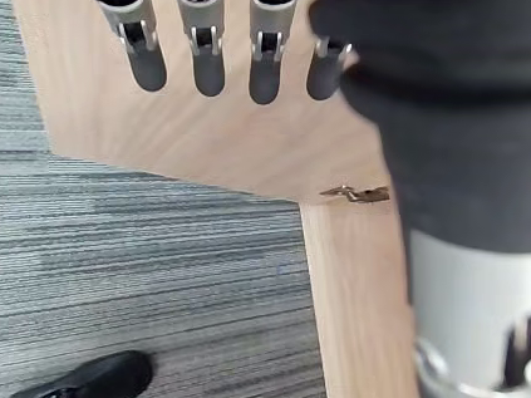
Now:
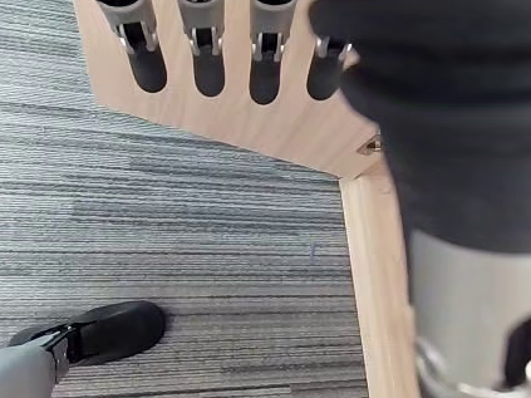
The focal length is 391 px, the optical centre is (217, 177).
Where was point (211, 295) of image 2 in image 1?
[189, 328]
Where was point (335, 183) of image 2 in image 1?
[295, 204]
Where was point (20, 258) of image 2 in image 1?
out of view
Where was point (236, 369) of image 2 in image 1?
[216, 390]
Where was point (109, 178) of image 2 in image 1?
[75, 226]
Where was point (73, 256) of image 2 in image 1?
[49, 313]
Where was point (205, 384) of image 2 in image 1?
out of view
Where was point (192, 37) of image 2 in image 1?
on the gripper
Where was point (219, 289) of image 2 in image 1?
[195, 321]
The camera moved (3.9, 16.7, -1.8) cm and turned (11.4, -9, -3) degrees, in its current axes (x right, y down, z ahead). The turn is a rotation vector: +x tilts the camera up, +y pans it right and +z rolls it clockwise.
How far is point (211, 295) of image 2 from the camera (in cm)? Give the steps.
Same point in image 1: (189, 328)
Lens distortion: small
With the camera's turn undone = (189, 328) rotated by (-11.4, 9, 3) degrees = (240, 426)
Disparity in y = 426 - 295 = 131 px
Pixels from centre = 426 - 177 = 249 px
Depth = (focal length * move down - pixels from centre * move ahead) / disparity = (391 * 16.7 - 249 * (-1.8)) / 131 = (6529.7 - (-448.2)) / 131 = 6977.9 / 131 = 53.3 cm
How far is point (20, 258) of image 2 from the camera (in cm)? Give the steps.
Same point in image 1: out of view, so can't triangulate
Depth ~ 51.2 cm
